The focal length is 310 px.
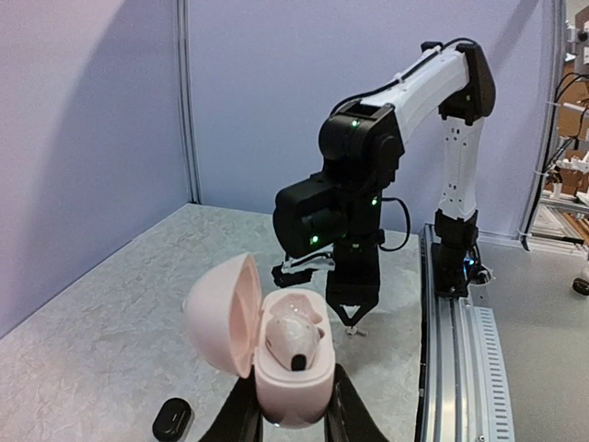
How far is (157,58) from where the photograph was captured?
2.482ft

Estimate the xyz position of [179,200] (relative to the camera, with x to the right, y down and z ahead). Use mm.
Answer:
(-366, -54, 970)

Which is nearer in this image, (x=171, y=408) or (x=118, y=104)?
(x=171, y=408)

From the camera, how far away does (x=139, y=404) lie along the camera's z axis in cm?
34.0

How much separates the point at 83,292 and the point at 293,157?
639 millimetres

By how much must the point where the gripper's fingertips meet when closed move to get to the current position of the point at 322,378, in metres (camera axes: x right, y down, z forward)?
(0.007, -0.016, -0.027)

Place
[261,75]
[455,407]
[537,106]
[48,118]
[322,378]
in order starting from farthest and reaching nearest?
[261,75], [537,106], [48,118], [455,407], [322,378]

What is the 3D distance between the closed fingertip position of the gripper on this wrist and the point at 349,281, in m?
0.285

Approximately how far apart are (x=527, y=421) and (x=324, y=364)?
450 mm

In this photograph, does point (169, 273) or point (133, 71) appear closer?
point (169, 273)

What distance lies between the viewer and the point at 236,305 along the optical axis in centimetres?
7.5

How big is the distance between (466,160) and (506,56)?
0.392m

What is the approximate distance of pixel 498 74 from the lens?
1.942ft

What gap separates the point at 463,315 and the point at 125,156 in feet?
2.770

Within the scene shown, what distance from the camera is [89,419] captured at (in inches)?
11.90

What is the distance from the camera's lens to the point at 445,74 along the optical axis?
336 mm

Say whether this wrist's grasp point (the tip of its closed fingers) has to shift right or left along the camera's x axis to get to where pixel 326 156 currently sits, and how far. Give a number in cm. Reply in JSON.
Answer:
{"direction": "right", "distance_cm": 3.6}

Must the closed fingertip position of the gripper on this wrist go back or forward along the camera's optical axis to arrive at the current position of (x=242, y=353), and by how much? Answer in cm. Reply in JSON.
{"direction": "back", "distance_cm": 2.3}

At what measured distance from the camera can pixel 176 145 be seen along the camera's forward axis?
3.010 feet

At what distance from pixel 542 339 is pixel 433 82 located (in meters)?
0.475

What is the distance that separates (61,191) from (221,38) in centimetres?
60.0

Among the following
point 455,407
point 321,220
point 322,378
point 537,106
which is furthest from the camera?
point 537,106

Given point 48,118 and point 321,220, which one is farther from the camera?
point 48,118

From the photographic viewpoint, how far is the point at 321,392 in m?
0.066

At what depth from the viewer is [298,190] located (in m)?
0.311

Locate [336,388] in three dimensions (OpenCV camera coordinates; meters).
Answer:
(0.012, 0.048, 0.079)

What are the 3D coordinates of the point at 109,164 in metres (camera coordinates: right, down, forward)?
(-0.449, -0.129, 0.674)
